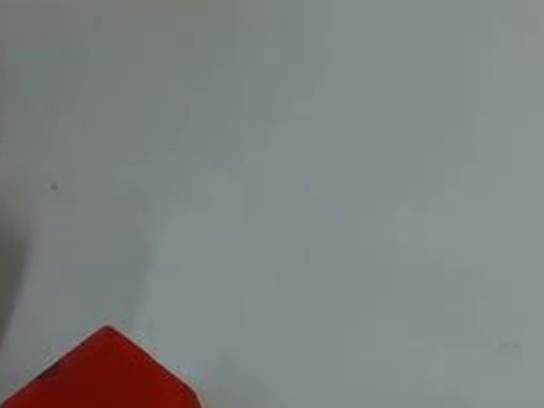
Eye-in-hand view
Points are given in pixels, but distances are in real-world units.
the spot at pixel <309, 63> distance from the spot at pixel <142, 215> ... 121 millimeters
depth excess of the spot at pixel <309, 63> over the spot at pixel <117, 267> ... 84 millimeters
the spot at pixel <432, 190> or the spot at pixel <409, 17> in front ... the spot at pixel <432, 190>
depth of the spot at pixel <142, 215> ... 555 millimeters
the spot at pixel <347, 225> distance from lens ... 538 millimeters
